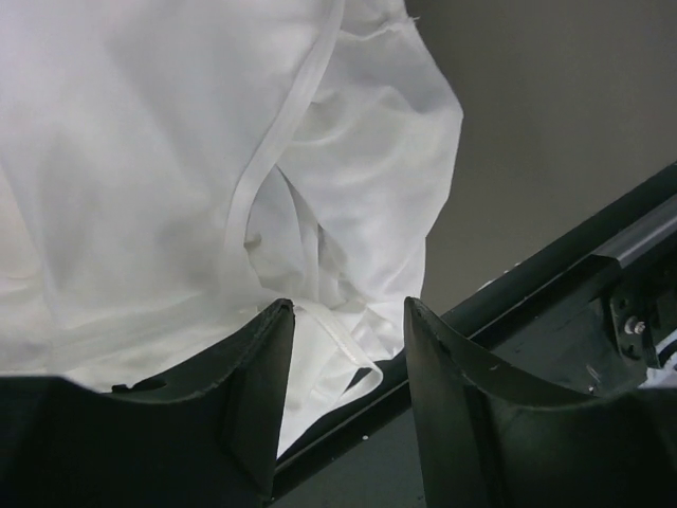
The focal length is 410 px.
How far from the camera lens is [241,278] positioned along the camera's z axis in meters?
0.173

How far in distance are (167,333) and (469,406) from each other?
13.8 cm

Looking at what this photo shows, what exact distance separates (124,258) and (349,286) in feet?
0.311

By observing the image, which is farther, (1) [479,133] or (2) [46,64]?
(1) [479,133]

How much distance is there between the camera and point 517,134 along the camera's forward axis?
220 millimetres

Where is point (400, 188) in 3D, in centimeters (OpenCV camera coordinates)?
(2.6, -3.0, 18.9)

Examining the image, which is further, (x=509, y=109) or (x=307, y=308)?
(x=509, y=109)

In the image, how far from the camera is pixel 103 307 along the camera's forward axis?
0.154 meters

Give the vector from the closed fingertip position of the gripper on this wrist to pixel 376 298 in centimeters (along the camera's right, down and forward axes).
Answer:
(1.4, 0.2, 4.5)

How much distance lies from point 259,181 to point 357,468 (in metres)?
0.169

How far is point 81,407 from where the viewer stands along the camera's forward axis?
1.56 inches

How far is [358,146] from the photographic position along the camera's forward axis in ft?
0.573

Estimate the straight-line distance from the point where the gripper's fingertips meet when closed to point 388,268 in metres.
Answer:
0.051

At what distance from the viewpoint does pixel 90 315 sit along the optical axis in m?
0.153

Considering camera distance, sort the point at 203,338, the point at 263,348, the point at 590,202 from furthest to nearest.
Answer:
1. the point at 590,202
2. the point at 203,338
3. the point at 263,348

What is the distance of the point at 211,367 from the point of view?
8.5 centimetres

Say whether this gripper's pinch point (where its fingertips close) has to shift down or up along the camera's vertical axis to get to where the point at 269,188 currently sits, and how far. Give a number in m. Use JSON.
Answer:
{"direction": "up", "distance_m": 0.046}

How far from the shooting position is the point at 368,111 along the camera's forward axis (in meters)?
0.171

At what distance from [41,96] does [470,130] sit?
177mm

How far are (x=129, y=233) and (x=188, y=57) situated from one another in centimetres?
6.4

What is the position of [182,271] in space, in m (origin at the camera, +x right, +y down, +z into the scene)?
(-0.064, 0.007, 0.163)

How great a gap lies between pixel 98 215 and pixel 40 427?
123mm

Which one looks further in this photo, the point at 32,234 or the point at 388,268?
the point at 388,268

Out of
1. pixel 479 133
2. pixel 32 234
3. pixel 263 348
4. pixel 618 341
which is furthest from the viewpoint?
pixel 618 341

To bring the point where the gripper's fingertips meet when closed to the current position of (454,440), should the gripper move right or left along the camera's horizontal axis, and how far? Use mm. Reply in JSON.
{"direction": "right", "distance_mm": 20}

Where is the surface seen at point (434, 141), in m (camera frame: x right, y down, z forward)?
(0.041, -0.052, 0.188)

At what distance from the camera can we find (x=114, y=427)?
45 mm
